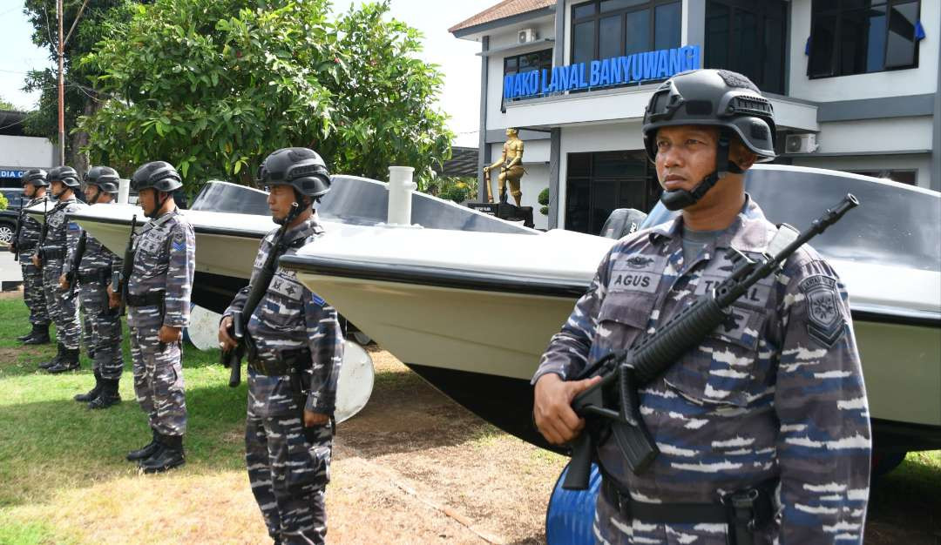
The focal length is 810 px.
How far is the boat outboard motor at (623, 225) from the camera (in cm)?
519.9
